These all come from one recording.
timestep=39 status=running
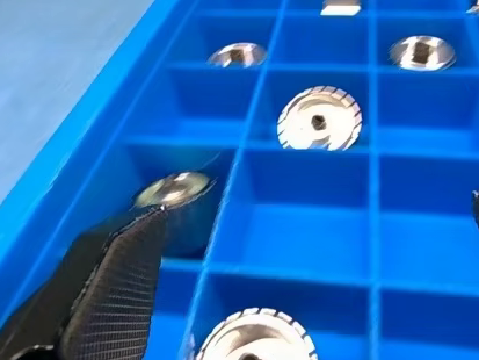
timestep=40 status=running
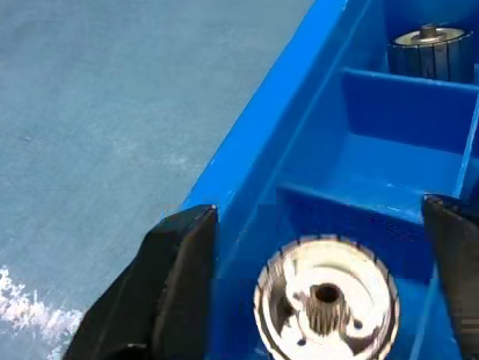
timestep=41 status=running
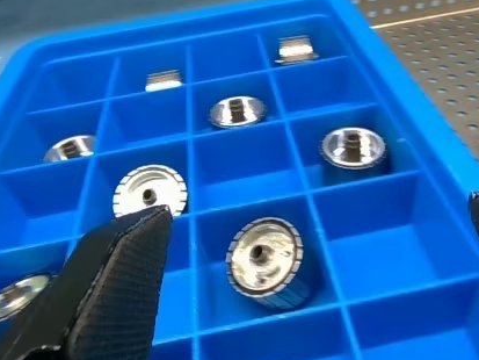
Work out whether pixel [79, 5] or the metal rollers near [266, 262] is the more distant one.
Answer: pixel [79, 5]
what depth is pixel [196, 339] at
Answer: about 15.5 centimeters
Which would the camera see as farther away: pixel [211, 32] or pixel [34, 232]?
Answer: pixel [211, 32]
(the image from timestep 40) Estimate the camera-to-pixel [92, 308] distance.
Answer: about 7.2 centimeters
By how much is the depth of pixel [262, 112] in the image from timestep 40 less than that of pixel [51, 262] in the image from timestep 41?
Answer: 5.5 centimeters
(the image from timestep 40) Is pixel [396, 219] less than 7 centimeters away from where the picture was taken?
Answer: no
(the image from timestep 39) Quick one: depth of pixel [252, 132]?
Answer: about 18.8 centimeters
